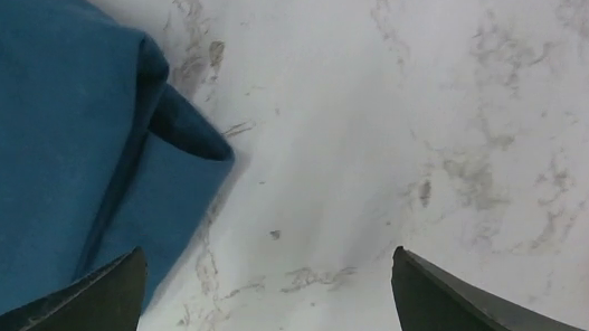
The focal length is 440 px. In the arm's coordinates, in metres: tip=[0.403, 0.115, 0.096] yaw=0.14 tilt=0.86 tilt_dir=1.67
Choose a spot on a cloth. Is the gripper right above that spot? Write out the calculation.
Cloth: at (65, 160)
Where the gripper would land: (262, 241)
Gap right in the picture ≈ -0.087 m
Gap up in the picture ≈ 0.040 m
Picture right, in the arm's axes = (cos(yaw), sin(yaw)) = (cos(0.14), sin(0.14)) = (0.990, 0.140)
Picture up, in the arm's axes = (-sin(yaw), cos(yaw)) = (-0.140, 0.990)
Move = gap right · picture right + gap up · picture up = -0.087 · (0.990, 0.140) + 0.040 · (-0.140, 0.990) = (-0.092, 0.027) m
New position = tip + move = (0.403, 0.115) + (-0.092, 0.027) = (0.311, 0.142) m
Distance to move = √((-0.092)² + 0.027²) = 0.096 m
Lined up (within 0.02 m)? 0.096 ≥ 0.02, so no
